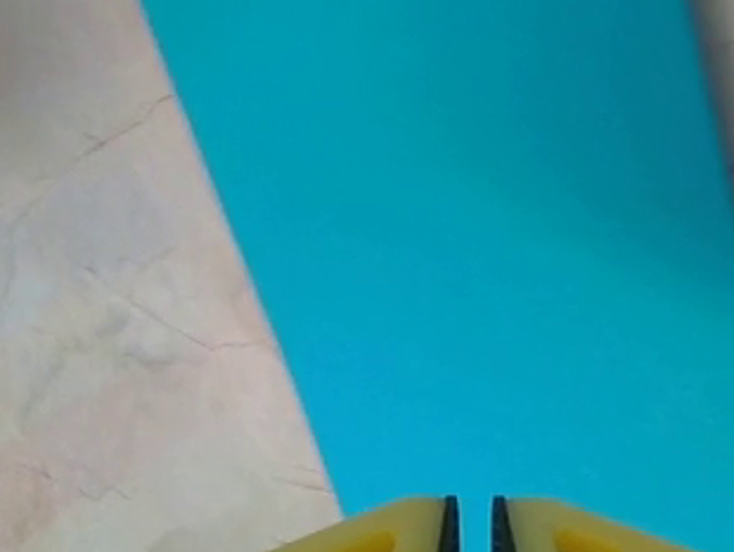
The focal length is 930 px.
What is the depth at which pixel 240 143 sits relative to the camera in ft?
0.567

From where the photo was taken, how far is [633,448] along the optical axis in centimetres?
13.6

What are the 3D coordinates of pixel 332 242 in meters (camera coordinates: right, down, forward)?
(-0.006, -0.006, 0.165)

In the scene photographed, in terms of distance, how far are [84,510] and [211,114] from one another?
0.580ft

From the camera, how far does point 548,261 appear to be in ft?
0.436

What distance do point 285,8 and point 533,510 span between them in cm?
9.5

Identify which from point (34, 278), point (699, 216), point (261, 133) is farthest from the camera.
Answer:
point (34, 278)

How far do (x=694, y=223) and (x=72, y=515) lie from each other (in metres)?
0.257

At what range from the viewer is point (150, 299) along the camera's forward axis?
221mm

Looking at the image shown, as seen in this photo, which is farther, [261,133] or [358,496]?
[358,496]

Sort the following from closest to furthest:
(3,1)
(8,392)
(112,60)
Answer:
(112,60)
(3,1)
(8,392)

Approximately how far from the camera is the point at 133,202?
0.209 m

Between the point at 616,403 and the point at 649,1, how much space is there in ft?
0.194

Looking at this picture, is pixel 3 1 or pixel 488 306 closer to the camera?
pixel 488 306

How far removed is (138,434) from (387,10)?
0.518 feet

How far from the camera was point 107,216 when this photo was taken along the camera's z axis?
21.9 cm

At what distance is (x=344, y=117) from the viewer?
0.492 ft

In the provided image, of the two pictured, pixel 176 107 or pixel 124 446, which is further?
pixel 124 446

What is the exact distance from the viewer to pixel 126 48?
0.611 feet

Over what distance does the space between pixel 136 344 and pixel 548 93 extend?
0.145 meters

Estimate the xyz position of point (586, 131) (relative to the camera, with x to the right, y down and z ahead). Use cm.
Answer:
(2.9, -1.9, 11.9)

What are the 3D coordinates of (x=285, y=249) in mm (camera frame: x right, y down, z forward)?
(-15, -5, 176)

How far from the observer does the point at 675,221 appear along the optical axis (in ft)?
0.378
